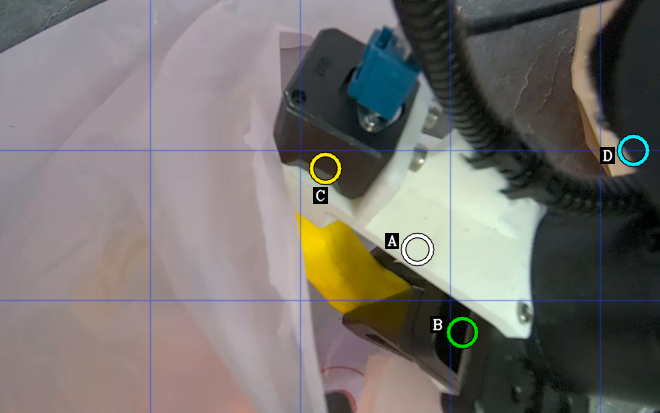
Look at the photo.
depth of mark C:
4.7 inches.
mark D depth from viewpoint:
2.6 inches.
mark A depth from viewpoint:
4.8 inches.
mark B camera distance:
5.5 inches.
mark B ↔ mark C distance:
2.8 inches.
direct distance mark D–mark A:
2.5 inches.
